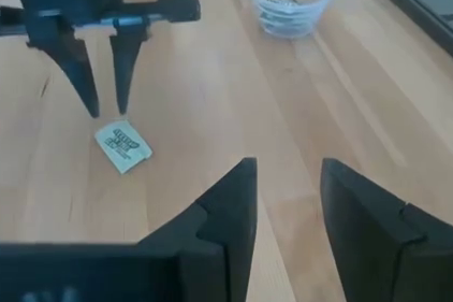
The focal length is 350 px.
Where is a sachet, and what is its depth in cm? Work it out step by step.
Location: (122, 143)
Edges: (106, 156), (138, 133)
Size in the image = sqrt((138 - 106)^2 + (156 - 133)^2) = 39 px
True size: about 3.4 cm
Distance from the camera = focal length * true size / size in the image = 350 * 3.4 / 39 = 30.5 cm
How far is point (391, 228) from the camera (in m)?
0.064
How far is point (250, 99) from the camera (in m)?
0.372
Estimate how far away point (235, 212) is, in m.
0.070
